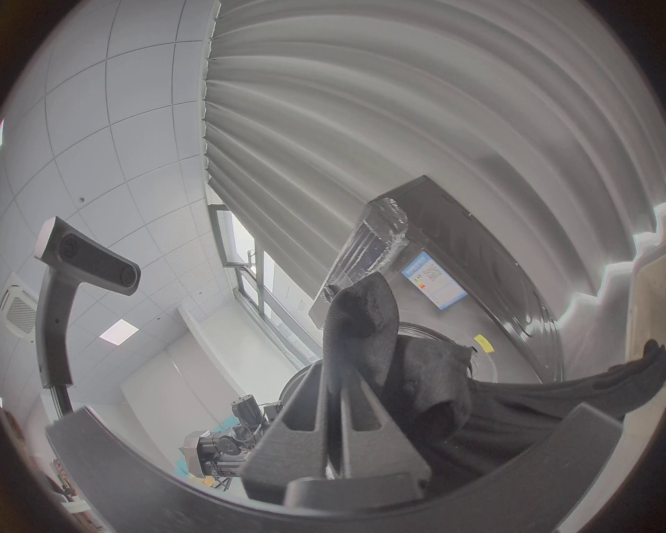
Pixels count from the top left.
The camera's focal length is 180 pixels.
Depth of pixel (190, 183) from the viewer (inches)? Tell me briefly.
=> Pixel (190, 183) appears at a camera distance of 64.5 inches.
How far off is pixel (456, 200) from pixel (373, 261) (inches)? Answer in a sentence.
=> The vector from pixel (373, 261) to pixel (456, 200) has a length of 16.8 inches.
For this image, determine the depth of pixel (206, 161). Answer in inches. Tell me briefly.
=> Pixel (206, 161) has a depth from the camera of 63.1 inches.
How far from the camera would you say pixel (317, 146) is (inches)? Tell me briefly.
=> The distance between the lens and pixel (317, 146) is 30.4 inches.
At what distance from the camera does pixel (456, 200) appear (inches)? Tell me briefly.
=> The z-distance from the camera to pixel (456, 200) is 20.2 inches.
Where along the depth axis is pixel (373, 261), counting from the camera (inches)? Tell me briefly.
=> Measured from the camera, pixel (373, 261) is 14.0 inches away.
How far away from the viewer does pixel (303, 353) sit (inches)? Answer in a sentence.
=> From where the picture was taken, pixel (303, 353) is about 137.0 inches away.
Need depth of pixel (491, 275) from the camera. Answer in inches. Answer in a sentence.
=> As far as I can tell, pixel (491, 275) is 12.4 inches from the camera.
